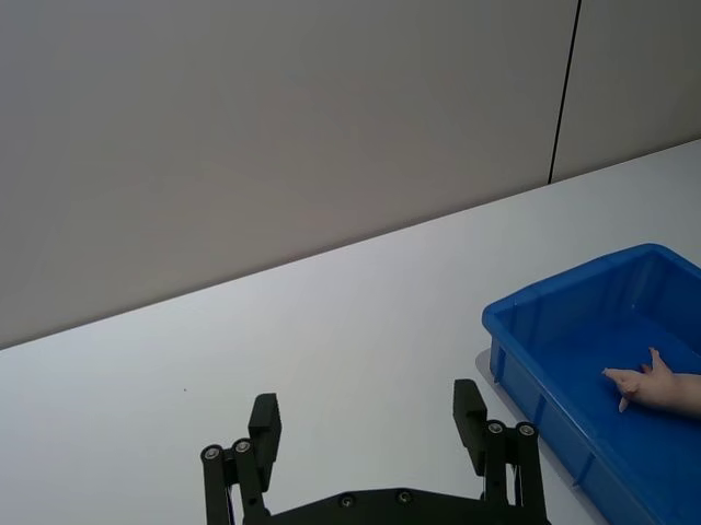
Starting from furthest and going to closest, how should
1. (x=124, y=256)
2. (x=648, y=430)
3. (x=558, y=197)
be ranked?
(x=558, y=197) → (x=124, y=256) → (x=648, y=430)

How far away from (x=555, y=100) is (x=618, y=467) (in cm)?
42.8

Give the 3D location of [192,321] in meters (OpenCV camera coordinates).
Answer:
(-0.164, 0.066, 0.442)

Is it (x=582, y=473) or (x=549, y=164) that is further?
(x=549, y=164)

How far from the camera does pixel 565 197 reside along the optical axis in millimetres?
554

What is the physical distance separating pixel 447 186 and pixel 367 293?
0.181 m

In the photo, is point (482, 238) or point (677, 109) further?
point (677, 109)

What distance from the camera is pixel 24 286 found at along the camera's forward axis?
1.382ft

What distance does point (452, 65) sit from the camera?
1.467 feet

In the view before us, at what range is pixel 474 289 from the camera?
1.469 ft

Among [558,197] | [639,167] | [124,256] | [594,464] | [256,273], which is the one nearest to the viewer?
[594,464]

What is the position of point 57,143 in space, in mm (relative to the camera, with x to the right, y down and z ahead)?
(-251, -96, 363)

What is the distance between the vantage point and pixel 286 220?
0.483 metres

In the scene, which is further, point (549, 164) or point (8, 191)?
point (549, 164)

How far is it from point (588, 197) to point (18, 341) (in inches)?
26.87

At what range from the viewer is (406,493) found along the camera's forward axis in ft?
0.401

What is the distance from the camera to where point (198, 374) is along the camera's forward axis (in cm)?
39.4

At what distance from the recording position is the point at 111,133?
373mm

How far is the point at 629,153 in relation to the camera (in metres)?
0.615

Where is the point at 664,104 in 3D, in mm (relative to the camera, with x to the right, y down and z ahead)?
(424, -207, 581)

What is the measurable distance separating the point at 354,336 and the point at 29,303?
33.1 centimetres

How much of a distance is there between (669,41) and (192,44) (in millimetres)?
556

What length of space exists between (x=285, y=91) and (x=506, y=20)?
240 millimetres
